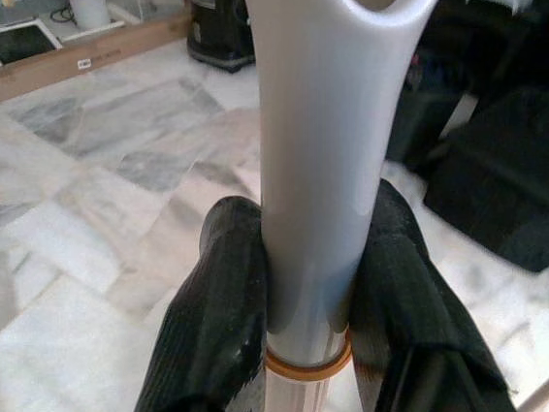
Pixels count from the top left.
z offset the surface at (121, 355) from the surface at (312, 338) = 0.71 m.
the surface at (79, 208) camera range = 1.02 m.
range to the surface at (517, 15) = 0.98 m.
